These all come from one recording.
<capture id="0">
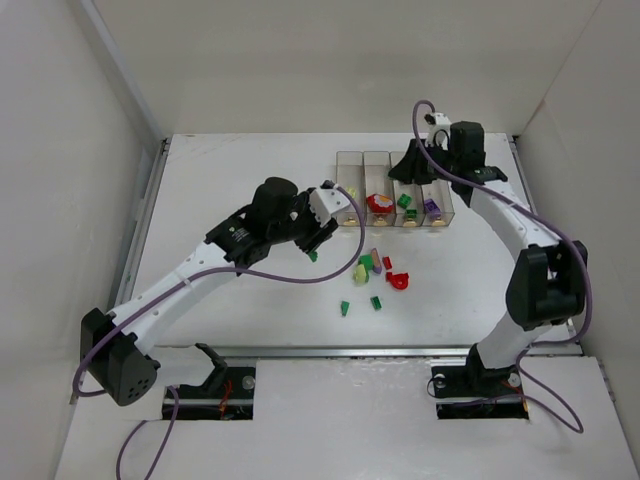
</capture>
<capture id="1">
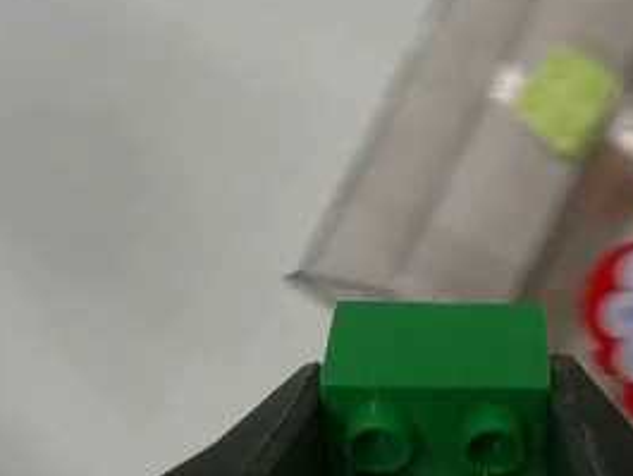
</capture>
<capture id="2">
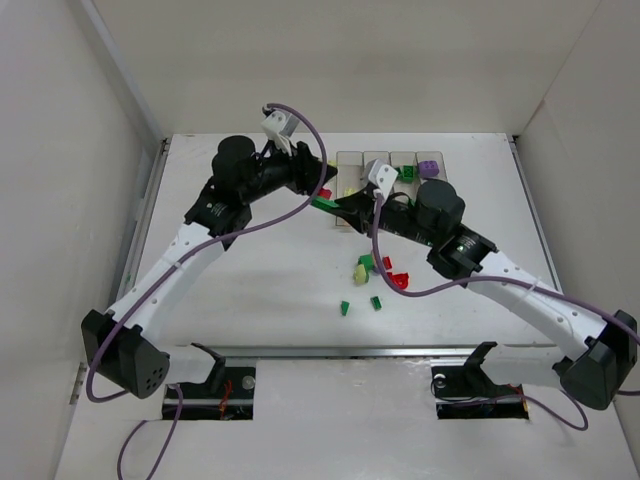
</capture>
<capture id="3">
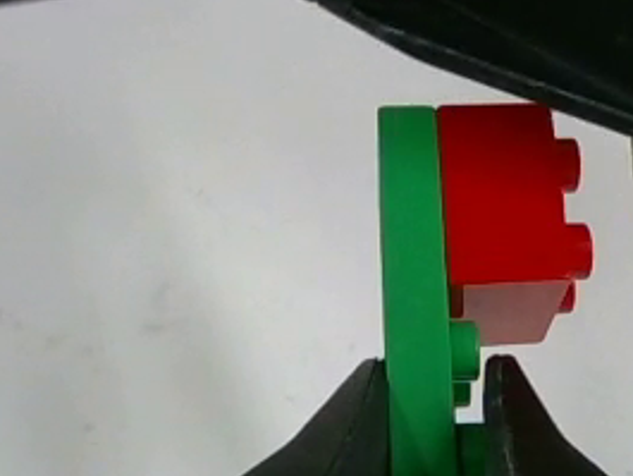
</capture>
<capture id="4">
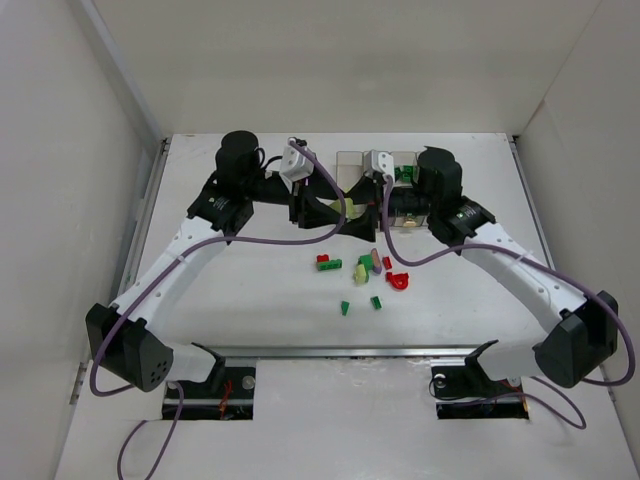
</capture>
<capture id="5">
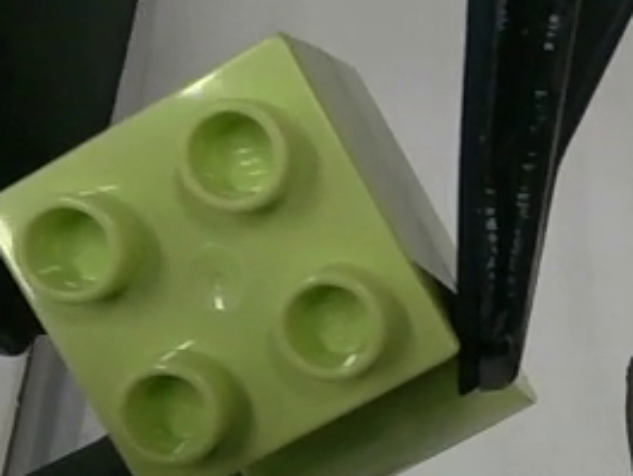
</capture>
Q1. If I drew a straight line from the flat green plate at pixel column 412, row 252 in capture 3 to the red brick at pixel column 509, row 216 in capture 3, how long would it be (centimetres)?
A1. approx 1.7 cm

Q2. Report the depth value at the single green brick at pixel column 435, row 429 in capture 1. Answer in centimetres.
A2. I'd say 12.9 cm.

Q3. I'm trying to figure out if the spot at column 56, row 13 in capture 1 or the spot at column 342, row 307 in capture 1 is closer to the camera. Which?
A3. The spot at column 342, row 307 in capture 1 is in front.

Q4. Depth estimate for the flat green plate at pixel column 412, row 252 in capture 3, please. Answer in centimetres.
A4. About 14.3 cm.

